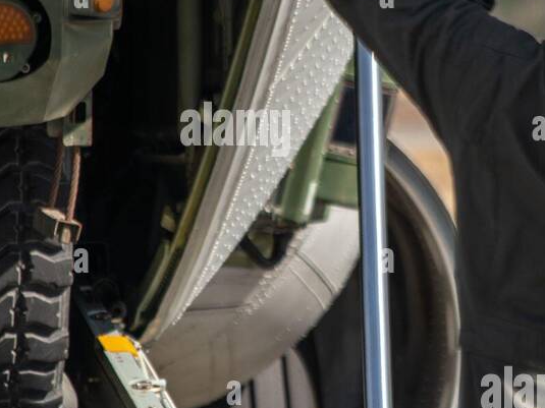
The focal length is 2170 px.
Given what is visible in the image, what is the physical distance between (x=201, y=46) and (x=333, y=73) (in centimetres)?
35

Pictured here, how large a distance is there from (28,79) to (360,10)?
4.34 feet

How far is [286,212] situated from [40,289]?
1133 mm

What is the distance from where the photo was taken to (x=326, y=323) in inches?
266

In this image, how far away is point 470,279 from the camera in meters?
3.25

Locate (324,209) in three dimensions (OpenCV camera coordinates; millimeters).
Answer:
(143, 14, 5984)

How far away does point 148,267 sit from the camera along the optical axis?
571cm

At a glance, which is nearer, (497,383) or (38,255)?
(497,383)

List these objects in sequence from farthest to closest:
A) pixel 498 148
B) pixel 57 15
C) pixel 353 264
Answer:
pixel 353 264, pixel 57 15, pixel 498 148

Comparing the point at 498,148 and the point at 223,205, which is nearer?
the point at 498,148

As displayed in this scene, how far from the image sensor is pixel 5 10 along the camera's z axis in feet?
14.6

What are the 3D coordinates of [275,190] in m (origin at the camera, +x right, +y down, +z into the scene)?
(0.01, -0.04, 5.74)

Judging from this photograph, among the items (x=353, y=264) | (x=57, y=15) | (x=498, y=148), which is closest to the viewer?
(x=498, y=148)

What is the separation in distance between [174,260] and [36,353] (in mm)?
619

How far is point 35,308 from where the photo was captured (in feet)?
16.0

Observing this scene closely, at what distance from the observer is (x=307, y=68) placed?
5096mm

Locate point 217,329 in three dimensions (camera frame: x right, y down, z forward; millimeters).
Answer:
(-152, 346, 6007)

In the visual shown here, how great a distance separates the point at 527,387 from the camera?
3.15 meters

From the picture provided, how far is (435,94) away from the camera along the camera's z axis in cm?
323

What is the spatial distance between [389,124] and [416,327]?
0.68m

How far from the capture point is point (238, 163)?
16.7 ft

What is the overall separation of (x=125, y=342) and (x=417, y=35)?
2.48m
